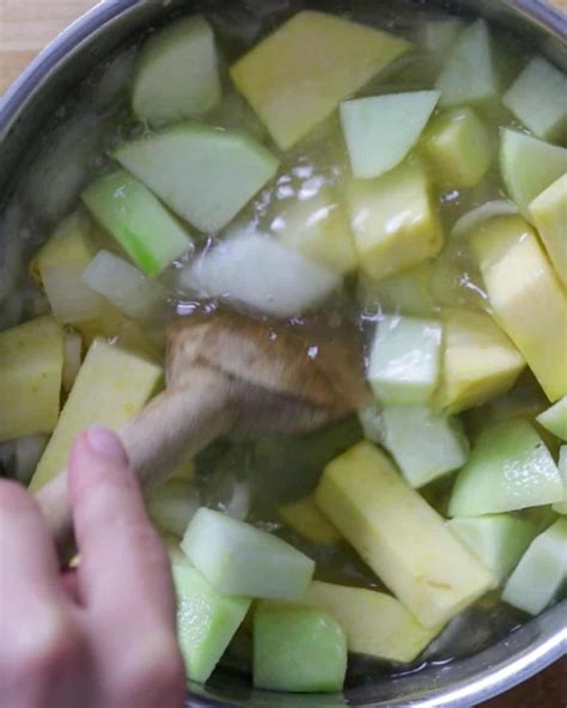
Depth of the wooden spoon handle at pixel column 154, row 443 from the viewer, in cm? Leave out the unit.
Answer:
55.4
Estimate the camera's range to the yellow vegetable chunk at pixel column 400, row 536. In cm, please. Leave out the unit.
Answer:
62.7
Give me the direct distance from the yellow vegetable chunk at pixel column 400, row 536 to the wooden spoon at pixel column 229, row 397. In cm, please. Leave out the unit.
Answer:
9.3
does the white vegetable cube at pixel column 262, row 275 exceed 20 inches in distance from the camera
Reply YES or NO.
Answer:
YES.
